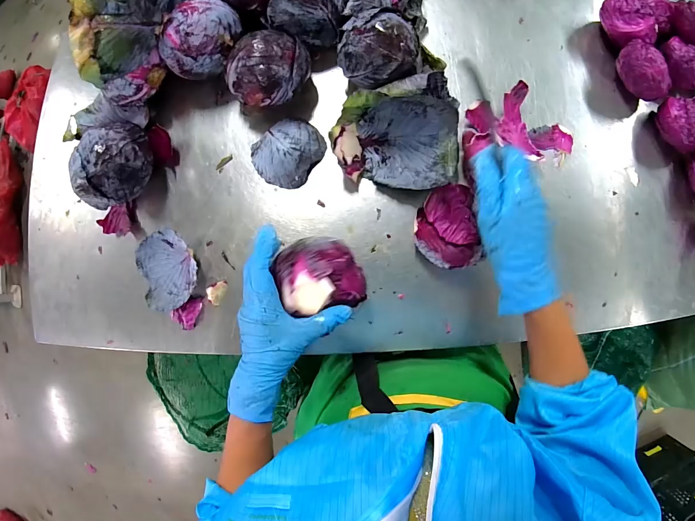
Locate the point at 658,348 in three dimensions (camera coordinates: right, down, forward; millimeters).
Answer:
(969, 254, 761)

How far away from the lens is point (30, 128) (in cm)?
87.1

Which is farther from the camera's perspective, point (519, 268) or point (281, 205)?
point (281, 205)

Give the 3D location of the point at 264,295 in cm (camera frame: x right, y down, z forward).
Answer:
(-8.3, 3.5, 35.1)

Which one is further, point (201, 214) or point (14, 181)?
point (14, 181)

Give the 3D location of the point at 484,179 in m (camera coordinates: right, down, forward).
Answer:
(0.123, -0.073, 0.297)

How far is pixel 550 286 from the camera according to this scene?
29.0 centimetres

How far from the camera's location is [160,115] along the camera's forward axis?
0.504m

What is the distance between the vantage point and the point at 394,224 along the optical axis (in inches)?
18.27

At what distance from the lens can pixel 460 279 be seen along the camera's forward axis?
0.491m

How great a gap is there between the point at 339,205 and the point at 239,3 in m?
0.355

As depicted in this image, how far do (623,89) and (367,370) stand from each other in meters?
0.664

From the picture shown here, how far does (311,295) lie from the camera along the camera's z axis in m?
0.362

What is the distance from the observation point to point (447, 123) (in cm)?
41.3

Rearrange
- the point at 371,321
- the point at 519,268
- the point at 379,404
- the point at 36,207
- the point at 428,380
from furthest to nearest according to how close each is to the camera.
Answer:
the point at 36,207 > the point at 371,321 > the point at 428,380 > the point at 379,404 > the point at 519,268

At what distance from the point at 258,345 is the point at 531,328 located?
27.4cm

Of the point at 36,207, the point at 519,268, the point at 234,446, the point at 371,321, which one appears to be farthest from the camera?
the point at 36,207

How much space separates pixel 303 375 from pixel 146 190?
421 millimetres

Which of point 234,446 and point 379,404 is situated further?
point 379,404

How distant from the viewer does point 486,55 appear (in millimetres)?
462

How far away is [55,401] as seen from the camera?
1348 mm

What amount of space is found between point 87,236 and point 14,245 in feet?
5.184

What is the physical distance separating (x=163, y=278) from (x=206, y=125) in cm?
24.4
